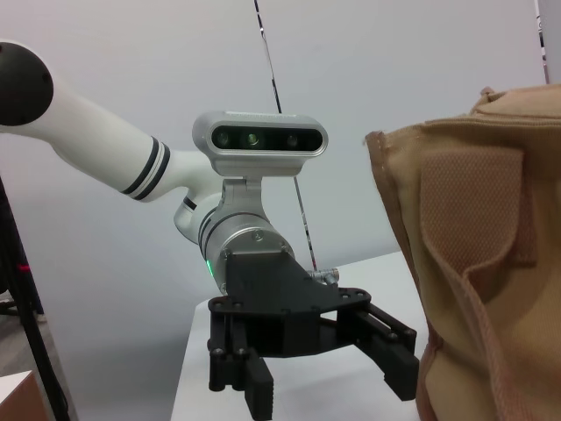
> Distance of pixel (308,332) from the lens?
27.6 cm
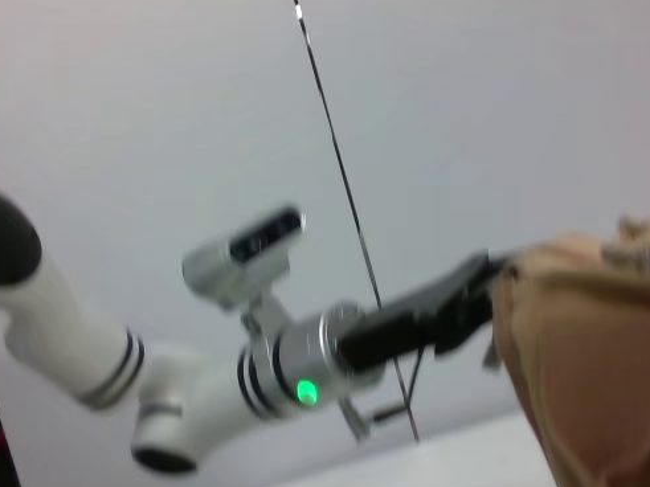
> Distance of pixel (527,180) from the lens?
86.7 cm
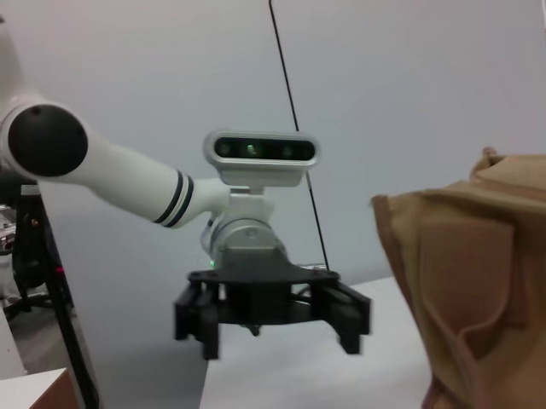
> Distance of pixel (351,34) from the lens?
80.4 cm
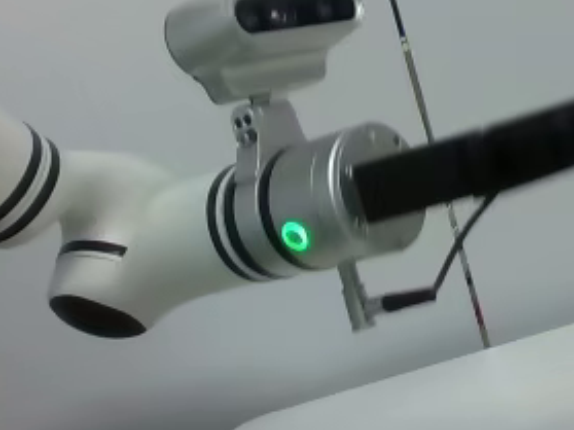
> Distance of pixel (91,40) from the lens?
84.4 cm
